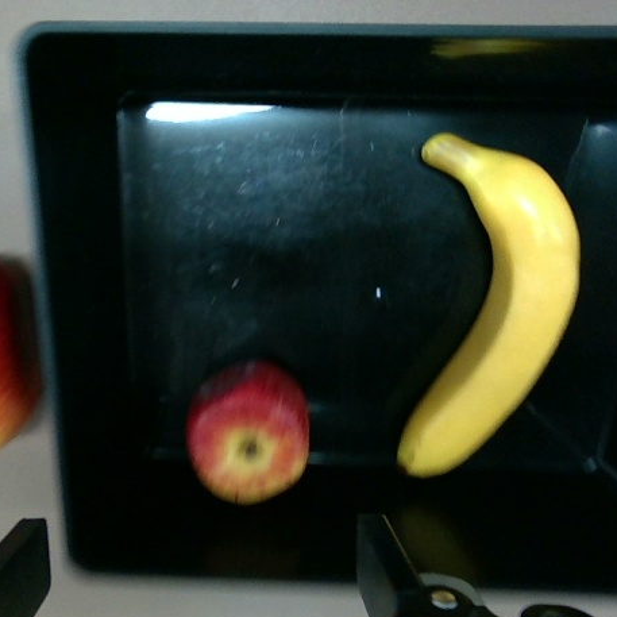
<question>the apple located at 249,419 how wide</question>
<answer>The width across the apple located at 249,419 works out to 6.3 cm.</answer>
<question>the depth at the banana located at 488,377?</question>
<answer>From the look of it, the banana located at 488,377 is 27.6 cm from the camera.</answer>
